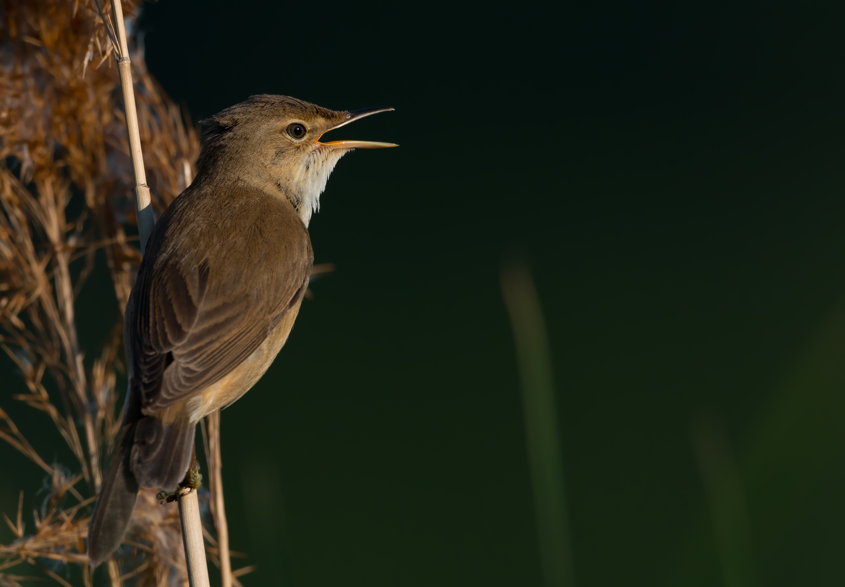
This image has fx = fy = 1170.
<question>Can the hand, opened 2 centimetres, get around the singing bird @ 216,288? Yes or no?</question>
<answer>no</answer>
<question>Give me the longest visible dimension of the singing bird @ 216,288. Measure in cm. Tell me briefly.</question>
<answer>12.0 centimetres, roughly.</answer>
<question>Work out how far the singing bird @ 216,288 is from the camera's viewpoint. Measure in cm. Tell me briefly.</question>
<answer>About 27.5 centimetres from the camera.</answer>
